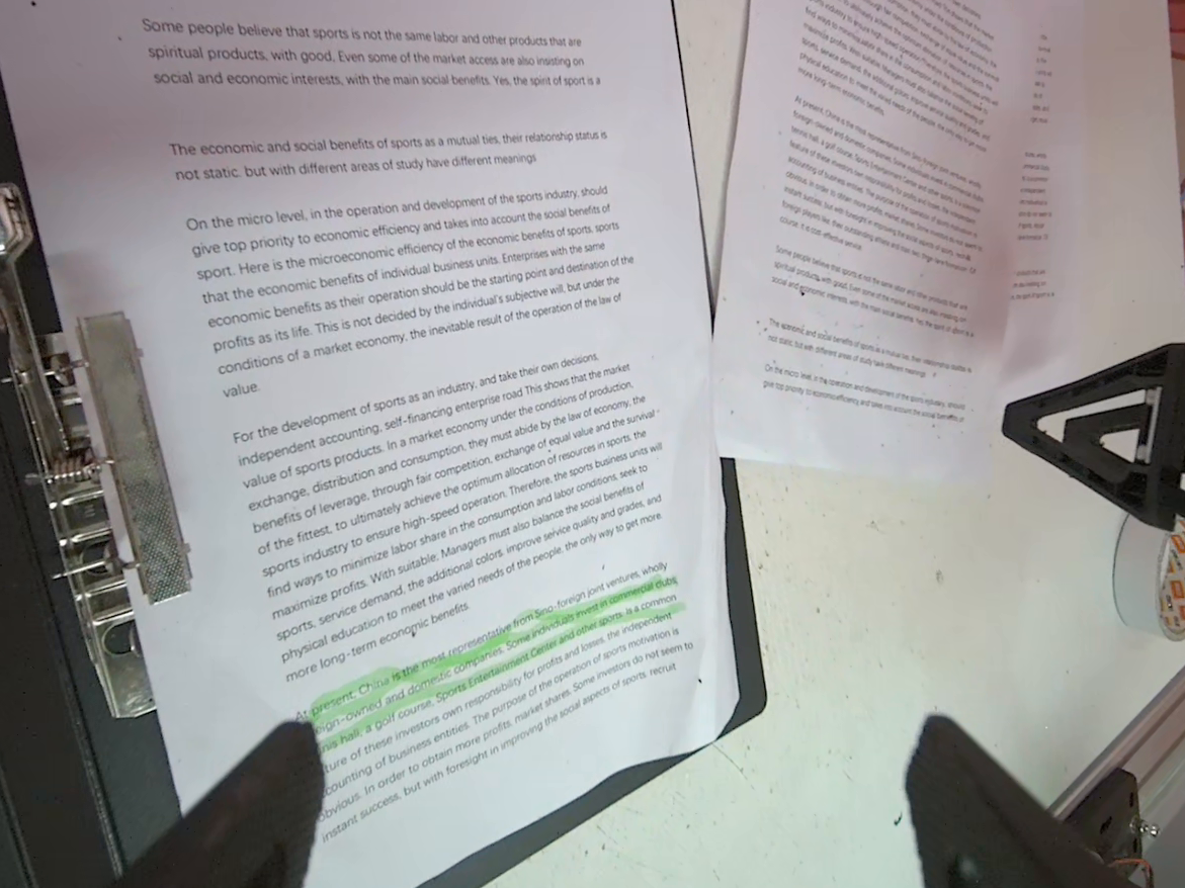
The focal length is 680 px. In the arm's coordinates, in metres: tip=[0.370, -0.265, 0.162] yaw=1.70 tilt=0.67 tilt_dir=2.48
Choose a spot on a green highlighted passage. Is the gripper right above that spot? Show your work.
Green highlighted passage: at (391, 692)
Where the gripper would land: (370, 546)
Gap right in the picture ≈ 0.006 m
Gap up in the picture ≈ -0.047 m
Picture right, in the arm's axes = (cos(yaw), sin(yaw)) = (cos(1.70), sin(1.70)) = (-0.129, 0.992)
Picture up, in the arm's axes = (-sin(yaw), cos(yaw)) = (-0.992, -0.129)
Move = gap right × picture right + gap up × picture up = 0.006 × (-0.129, 0.992) + (-0.047) × (-0.992, -0.129) = (0.046, 0.012) m
New position = tip + move = (0.370, -0.265) + (0.046, 0.012) = (0.416, -0.253) m
Length of the move = √(0.046² + 0.012²) = 0.048 m
Lined up (within 0.02 m)? 0.048 ≥ 0.02, so no
